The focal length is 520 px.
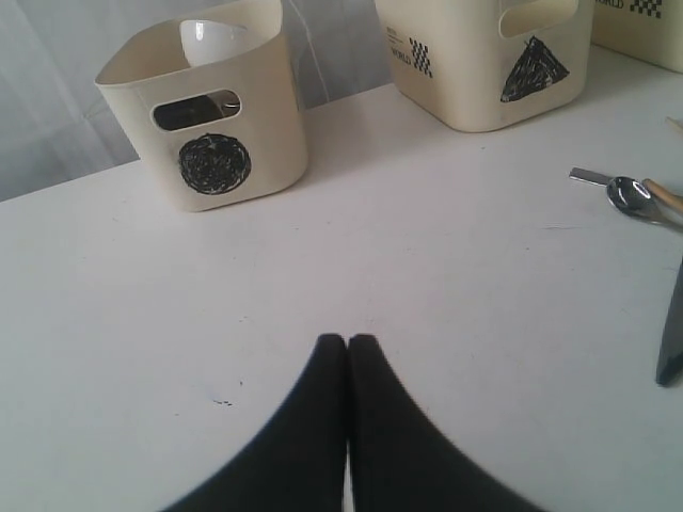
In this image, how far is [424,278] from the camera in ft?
1.21

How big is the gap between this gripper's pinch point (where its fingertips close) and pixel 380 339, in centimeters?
21.3

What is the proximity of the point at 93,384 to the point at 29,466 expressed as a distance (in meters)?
0.06

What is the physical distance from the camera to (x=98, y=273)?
0.48 meters

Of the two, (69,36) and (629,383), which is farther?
(69,36)

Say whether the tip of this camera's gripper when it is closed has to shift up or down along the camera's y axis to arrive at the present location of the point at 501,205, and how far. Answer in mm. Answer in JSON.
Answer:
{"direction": "up", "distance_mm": 54}

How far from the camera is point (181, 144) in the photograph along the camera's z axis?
47.1cm

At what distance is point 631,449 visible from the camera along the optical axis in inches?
9.35

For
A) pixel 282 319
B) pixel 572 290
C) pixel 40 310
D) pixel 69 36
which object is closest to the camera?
pixel 572 290

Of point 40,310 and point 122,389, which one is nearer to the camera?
point 122,389

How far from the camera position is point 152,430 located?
0.31 m

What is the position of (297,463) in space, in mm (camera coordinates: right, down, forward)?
(-6, 30, 69)

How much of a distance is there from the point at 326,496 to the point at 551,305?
0.29 meters

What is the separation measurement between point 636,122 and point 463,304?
0.29 metres

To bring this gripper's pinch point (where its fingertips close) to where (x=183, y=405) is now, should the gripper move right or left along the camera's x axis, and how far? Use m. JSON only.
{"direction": "left", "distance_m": 0.097}

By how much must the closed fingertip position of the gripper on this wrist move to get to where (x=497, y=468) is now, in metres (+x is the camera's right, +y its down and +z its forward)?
(0.071, 0.077, 0.124)

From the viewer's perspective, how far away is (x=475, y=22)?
17.74 inches

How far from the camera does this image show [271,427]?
0.260 feet

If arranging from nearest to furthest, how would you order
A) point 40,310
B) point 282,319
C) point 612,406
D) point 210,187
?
point 612,406, point 282,319, point 40,310, point 210,187

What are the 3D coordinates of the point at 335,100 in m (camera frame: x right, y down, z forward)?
(-0.006, -0.182, 0.725)

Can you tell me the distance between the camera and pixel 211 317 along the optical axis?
1.268 ft

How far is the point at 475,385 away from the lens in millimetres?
284

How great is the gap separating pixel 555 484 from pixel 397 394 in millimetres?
185

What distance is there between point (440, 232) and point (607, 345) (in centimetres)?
15.4

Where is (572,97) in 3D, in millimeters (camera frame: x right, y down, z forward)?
(232, -134, 529)

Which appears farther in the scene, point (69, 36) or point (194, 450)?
point (69, 36)

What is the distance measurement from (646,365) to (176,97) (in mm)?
385
